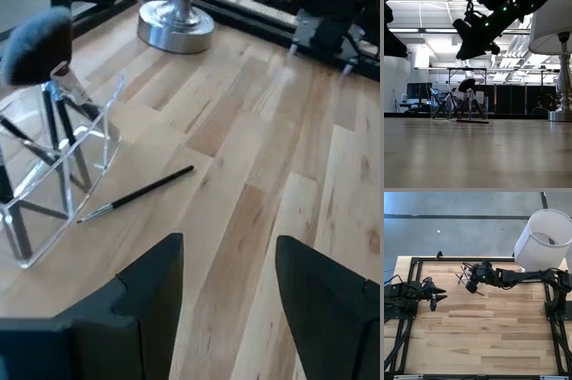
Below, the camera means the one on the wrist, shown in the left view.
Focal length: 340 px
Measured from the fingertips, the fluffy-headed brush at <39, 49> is two hundred twenty-seven millimetres away.
